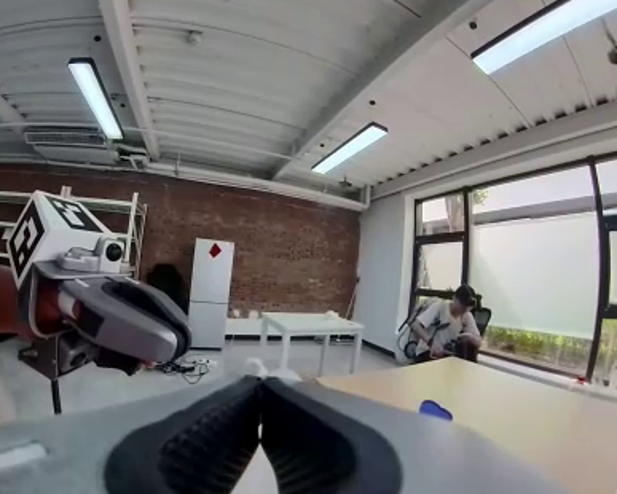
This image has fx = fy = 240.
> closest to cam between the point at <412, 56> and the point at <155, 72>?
the point at <412, 56>
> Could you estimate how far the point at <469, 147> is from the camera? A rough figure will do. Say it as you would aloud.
two hundred ninety-five centimetres
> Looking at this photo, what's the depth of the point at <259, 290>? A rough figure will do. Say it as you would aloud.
four hundred thirteen centimetres
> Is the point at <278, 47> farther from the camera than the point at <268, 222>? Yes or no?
no
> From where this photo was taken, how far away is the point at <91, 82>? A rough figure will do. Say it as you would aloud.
one hundred twenty-six centimetres
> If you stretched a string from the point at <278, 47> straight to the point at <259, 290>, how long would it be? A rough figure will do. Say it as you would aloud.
three hundred fifty-three centimetres
